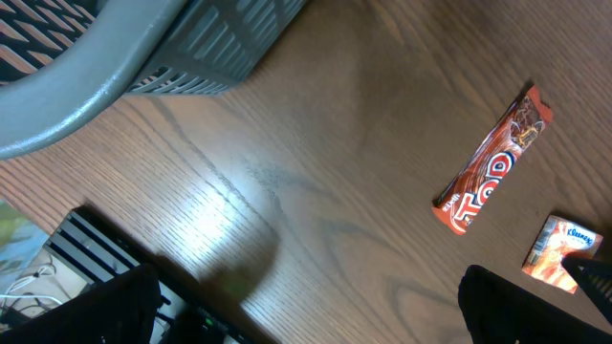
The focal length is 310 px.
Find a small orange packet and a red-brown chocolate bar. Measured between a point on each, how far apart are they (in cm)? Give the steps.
Small orange packet: at (564, 239), depth ≈ 36.2 cm
Red-brown chocolate bar: at (526, 119), depth ≈ 35.2 cm
Offset across the image ≈ 14.9 cm
Depth offset = 36.2 - 35.2 = 1.0 cm
Total distance = √(offset across the image² + depth offset²) = √(14.9² + 1.0²) = 14.9 cm
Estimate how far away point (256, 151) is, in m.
0.37
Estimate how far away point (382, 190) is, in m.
0.37
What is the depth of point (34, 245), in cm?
38.1
